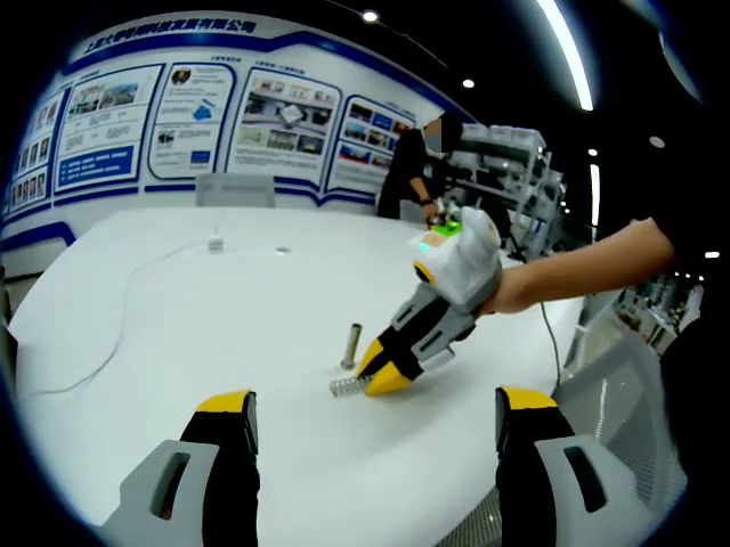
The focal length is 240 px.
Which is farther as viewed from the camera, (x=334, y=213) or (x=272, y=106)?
(x=272, y=106)

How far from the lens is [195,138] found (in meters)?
1.335

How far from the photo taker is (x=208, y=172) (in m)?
1.555

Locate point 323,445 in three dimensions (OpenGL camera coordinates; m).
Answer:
(-0.042, -0.143, -0.169)

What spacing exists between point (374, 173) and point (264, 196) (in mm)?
1737

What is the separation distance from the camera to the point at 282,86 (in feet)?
5.006

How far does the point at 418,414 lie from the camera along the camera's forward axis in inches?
8.76

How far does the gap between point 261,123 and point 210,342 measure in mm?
2134

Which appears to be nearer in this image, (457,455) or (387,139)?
(457,455)

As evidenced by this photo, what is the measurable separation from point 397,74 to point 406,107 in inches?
17.69

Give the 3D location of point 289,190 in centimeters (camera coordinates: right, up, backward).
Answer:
(-79.1, 83.8, -209.6)

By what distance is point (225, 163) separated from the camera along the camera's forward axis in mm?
1615

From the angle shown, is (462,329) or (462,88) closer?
(462,329)

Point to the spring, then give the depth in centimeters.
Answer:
[345,389], 23.3 centimeters

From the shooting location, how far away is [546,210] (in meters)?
2.733

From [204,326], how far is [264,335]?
0.278 feet

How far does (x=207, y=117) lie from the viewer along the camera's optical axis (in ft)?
4.280

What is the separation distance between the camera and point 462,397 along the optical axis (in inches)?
10.06
